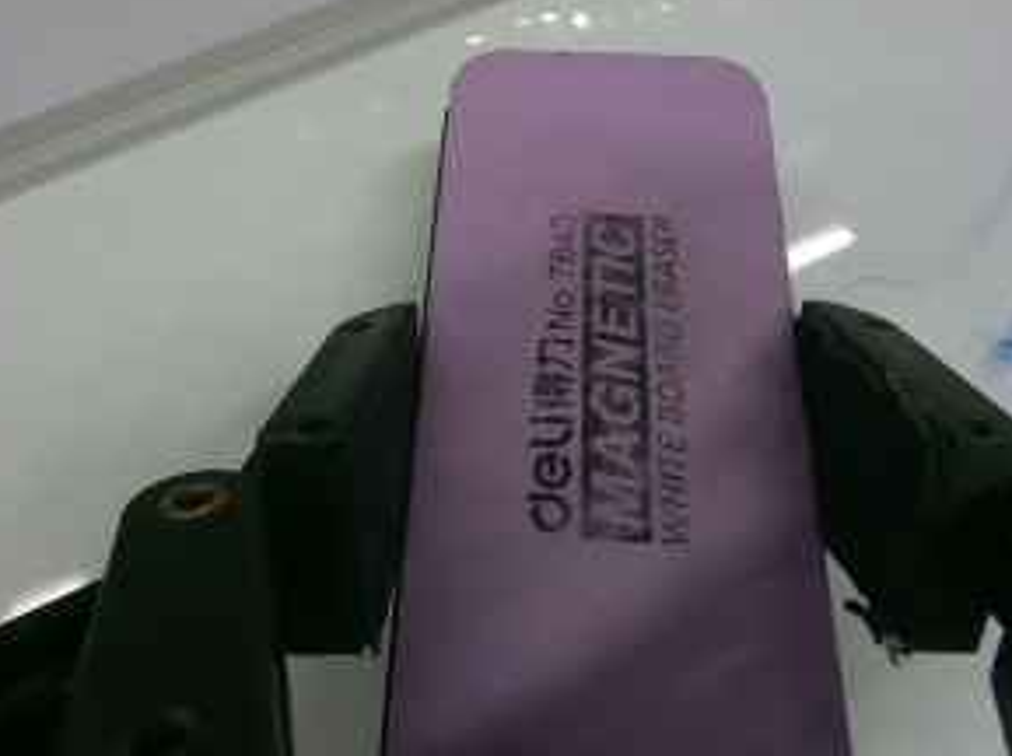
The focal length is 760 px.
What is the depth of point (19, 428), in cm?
13.0
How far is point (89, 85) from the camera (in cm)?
17.4
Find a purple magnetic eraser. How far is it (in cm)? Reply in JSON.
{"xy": [614, 628], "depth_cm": 7.8}
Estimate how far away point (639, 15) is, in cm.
16.7
